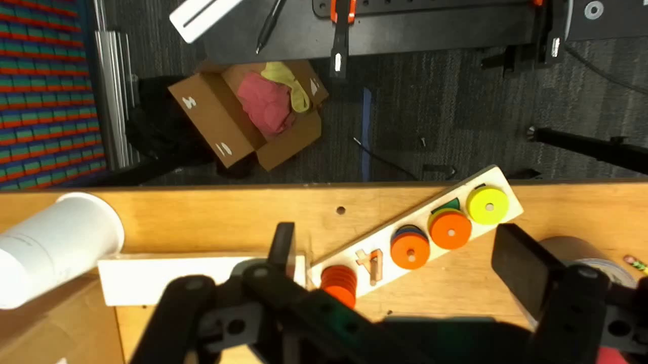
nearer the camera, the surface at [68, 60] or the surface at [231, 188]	the surface at [231, 188]
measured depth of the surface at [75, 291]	39 centimetres
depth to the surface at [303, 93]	112 centimetres
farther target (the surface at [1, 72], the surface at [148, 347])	the surface at [1, 72]
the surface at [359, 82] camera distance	119 centimetres
